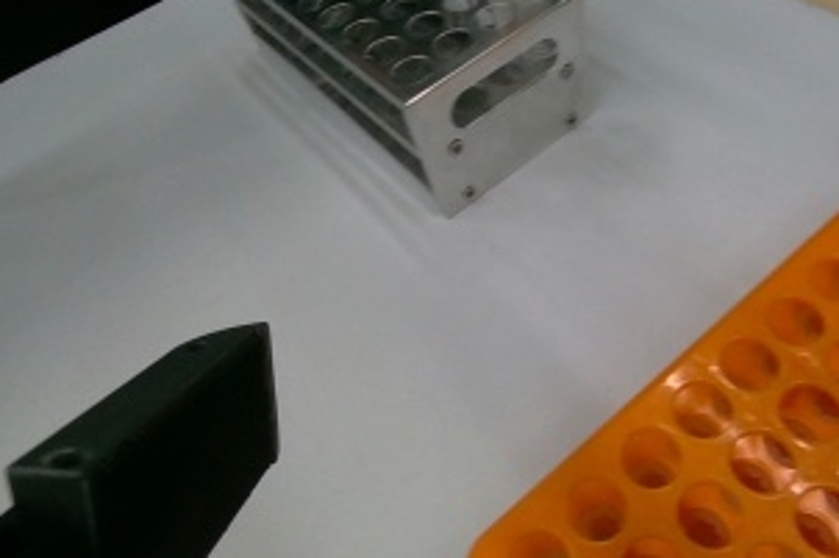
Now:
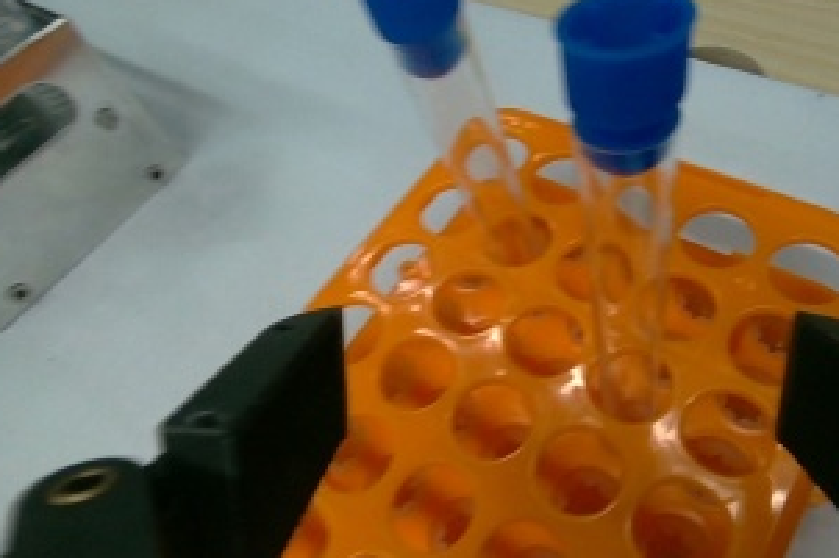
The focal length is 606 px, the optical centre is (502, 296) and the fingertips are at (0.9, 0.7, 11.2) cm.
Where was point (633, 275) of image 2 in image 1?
out of view
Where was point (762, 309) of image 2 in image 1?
out of view
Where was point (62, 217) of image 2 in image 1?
[513, 141]
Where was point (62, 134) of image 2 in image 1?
[539, 78]
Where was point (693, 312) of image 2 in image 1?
out of view
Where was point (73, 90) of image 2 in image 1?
[560, 45]
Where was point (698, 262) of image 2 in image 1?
out of view
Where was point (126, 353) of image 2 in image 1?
[556, 256]
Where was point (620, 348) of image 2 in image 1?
out of view
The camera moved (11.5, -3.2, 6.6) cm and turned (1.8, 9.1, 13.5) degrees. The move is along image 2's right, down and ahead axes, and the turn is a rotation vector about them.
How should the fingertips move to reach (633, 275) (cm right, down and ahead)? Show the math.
Same point in image 1: out of view, so can't triangulate
Estimated depth ≈ 10.8 cm
Right of the camera = (x - centre x) * depth / focal length = (633 - 502) * 10.8 / 606 = 2.3 cm
Down from the camera = (y - centre y) * depth / focal length = (275 - 296) * 10.8 / 606 = -0.4 cm
From the fingertips = (right, down, depth) - fingertips = (2.3, -0.4, 10.8) - (0.9, 0.7, 11.2) = (1.4, -1.1, -0.4) cm
Between the fingers? maybe
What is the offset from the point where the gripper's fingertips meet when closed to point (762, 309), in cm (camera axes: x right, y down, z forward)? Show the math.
Same point in image 1: out of view, so can't triangulate
Estimated depth ≈ 13.6 cm
Right of the camera = (x - centre x) * depth / focal length = (762 - 502) * 13.6 / 606 = 5.8 cm
Down from the camera = (y - centre y) * depth / focal length = (309 - 296) * 13.6 / 606 = 0.3 cm
From the fingertips = (right, down, depth) - fingertips = (5.8, 0.3, 13.6) - (0.9, 0.7, 11.2) = (4.9, -0.4, 2.4) cm
Between the fingers? no
